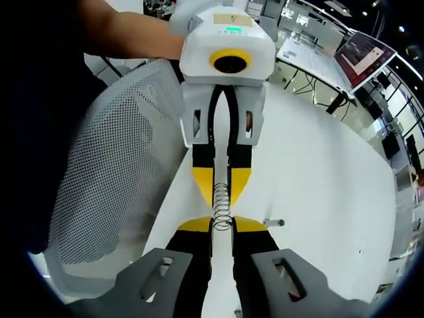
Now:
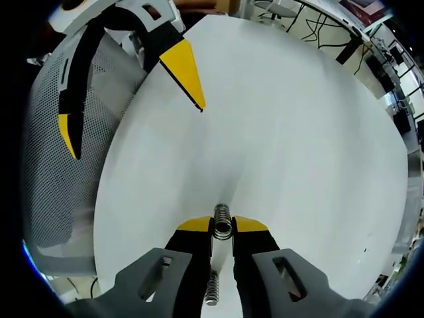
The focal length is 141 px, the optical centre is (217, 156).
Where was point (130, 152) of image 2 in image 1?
[197, 186]
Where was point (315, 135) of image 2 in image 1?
[312, 175]
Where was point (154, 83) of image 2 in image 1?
hidden
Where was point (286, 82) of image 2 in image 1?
[295, 140]
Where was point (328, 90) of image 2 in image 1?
[321, 142]
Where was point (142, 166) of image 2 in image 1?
hidden
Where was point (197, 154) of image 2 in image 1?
[248, 189]
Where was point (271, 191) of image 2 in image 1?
[290, 211]
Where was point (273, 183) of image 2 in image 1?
[291, 205]
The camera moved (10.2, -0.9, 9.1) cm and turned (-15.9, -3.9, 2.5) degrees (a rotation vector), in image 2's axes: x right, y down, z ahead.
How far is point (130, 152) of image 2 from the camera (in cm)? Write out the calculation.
In image 1: (197, 186)
Lens distortion: too large to triangulate
Depth by eye ≈ 16.9 cm
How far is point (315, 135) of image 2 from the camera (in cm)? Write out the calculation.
In image 1: (312, 175)
Lens distortion: too large to triangulate
Depth by eye ≈ 17.7 cm
